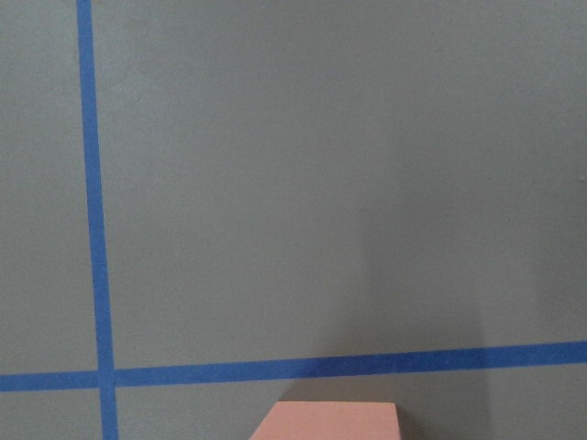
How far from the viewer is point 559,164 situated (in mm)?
205

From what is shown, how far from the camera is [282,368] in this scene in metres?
0.225

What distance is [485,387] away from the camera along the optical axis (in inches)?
8.05

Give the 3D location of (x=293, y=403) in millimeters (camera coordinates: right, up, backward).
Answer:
(0, -93, -216)

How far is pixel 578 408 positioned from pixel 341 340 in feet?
0.369

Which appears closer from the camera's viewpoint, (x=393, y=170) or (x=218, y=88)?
(x=393, y=170)

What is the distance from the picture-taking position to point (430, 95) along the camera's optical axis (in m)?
0.219

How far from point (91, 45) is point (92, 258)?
13.1cm

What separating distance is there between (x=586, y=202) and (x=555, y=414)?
101mm

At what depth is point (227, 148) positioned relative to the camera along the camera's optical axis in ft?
0.787

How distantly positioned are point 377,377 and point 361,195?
0.093 metres

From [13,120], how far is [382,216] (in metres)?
0.238

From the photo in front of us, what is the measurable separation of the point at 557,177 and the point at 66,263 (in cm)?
27.2

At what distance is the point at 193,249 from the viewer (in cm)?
24.0

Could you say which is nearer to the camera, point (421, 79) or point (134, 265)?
point (421, 79)

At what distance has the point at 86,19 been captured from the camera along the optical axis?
26.2 centimetres

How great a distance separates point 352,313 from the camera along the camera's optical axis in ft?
0.720

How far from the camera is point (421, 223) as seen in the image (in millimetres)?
216

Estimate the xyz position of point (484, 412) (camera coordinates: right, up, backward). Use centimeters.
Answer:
(9.2, -9.1, -20.4)

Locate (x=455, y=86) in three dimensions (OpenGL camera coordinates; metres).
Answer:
(0.083, 0.069, -0.217)
